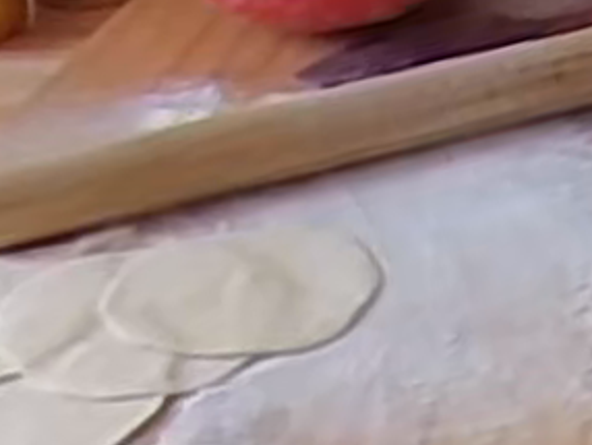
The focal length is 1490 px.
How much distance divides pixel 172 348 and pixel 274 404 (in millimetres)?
38

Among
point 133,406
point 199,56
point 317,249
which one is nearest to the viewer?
point 133,406

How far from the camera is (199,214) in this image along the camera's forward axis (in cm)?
50.8

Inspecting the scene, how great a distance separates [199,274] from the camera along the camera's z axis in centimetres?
46.7

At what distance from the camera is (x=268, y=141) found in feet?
1.65

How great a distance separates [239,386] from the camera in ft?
1.36

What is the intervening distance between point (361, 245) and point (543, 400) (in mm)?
101

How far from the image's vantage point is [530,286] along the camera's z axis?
0.44m

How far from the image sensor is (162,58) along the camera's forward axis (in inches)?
25.33

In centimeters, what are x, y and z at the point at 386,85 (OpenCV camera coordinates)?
(3.1, -4.7, 51.5)

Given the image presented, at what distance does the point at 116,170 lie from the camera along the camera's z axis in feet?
1.63

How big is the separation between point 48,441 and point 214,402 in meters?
0.04

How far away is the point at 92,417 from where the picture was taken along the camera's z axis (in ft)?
1.35

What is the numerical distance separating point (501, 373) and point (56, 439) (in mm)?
121

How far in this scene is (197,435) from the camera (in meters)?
0.40

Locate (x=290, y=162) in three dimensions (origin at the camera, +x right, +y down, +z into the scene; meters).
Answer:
(-0.002, -0.020, 0.510)

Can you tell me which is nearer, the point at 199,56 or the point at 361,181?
the point at 361,181

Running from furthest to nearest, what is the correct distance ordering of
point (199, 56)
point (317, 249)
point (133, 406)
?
point (199, 56)
point (317, 249)
point (133, 406)

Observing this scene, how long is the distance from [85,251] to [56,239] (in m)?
0.01

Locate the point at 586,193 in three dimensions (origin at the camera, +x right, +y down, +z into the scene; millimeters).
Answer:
(96, -10, 488)

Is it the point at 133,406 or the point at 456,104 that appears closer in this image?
the point at 133,406

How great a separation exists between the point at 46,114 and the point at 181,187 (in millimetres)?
116
